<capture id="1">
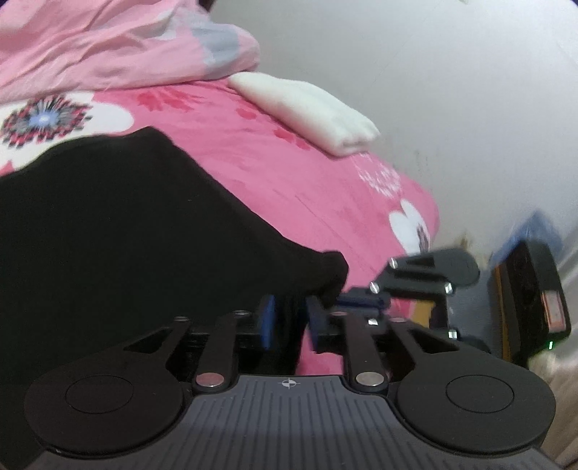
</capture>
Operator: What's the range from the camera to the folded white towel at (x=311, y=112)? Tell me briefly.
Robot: Approximately 0.459 m.
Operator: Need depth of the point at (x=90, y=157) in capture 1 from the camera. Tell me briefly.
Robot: About 0.190 m.
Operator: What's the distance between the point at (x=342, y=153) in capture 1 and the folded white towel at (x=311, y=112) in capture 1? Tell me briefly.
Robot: 0.096 m
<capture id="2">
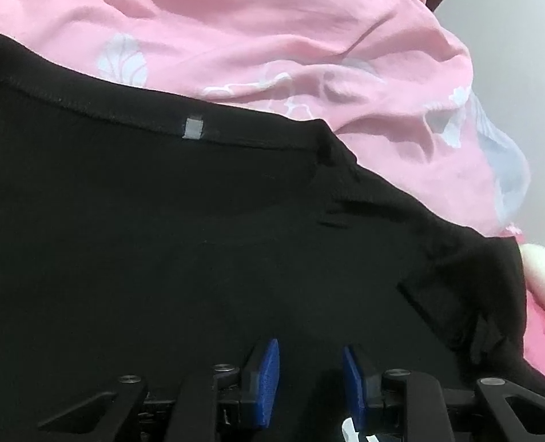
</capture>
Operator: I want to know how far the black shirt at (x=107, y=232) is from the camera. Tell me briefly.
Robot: Close to 0.157 m.
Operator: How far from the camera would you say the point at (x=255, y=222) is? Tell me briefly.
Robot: About 0.212 m from the camera.
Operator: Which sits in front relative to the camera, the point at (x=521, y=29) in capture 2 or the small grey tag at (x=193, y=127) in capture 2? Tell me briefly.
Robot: The small grey tag at (x=193, y=127) in capture 2, I think.
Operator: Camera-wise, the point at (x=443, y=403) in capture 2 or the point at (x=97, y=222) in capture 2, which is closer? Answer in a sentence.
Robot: The point at (x=443, y=403) in capture 2 is nearer the lens.
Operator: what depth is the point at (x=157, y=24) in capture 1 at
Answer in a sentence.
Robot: Its depth is about 0.346 m.
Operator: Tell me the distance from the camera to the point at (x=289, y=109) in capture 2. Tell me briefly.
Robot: Maybe 0.281 m.
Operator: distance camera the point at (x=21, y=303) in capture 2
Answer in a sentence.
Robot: That's 0.115 m.
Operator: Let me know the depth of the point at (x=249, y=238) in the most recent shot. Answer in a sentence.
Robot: That's 0.202 m.
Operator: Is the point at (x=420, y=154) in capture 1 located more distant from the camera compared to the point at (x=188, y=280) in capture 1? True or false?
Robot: true
